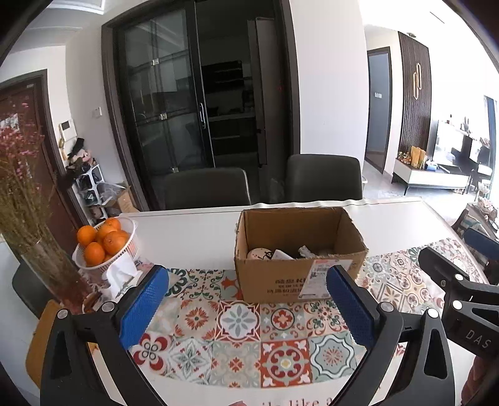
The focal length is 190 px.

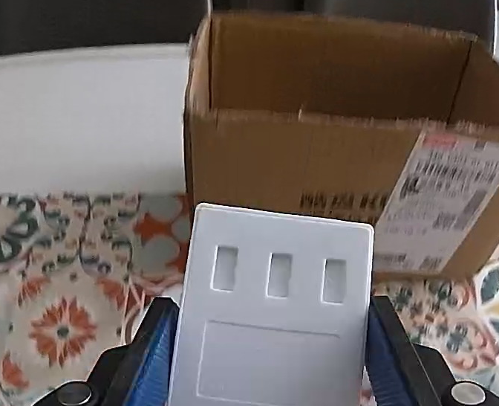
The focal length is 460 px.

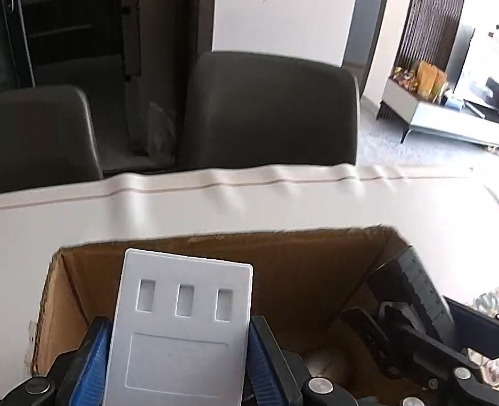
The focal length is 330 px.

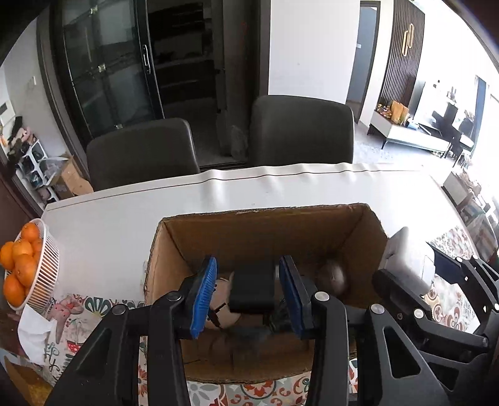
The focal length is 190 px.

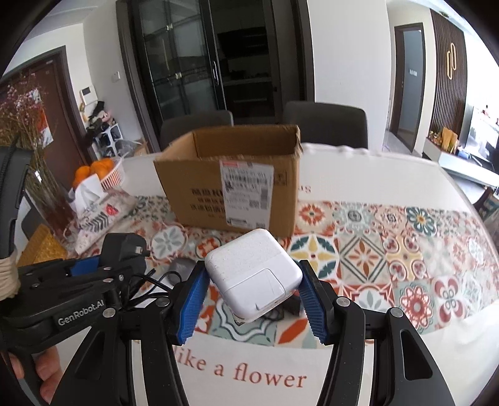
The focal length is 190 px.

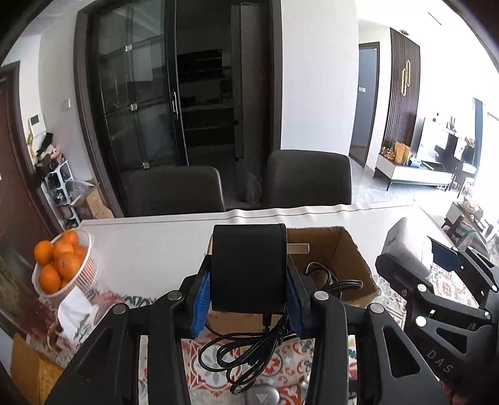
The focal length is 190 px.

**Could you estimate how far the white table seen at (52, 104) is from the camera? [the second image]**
51.9 cm

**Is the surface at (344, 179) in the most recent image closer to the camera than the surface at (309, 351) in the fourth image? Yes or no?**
No

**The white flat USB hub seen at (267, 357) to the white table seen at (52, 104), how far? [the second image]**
50.5 cm

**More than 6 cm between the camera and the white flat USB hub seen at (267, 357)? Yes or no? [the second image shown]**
Yes

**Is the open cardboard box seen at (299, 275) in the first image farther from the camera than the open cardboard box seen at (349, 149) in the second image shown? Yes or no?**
Yes

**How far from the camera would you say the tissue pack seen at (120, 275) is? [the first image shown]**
34.0 cm

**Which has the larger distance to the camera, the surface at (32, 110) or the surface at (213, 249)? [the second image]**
The surface at (32, 110)

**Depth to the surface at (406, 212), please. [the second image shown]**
29.0 cm

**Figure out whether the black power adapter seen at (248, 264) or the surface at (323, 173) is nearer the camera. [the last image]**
The black power adapter seen at (248, 264)

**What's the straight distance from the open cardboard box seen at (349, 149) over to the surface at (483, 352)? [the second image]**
20.0 cm

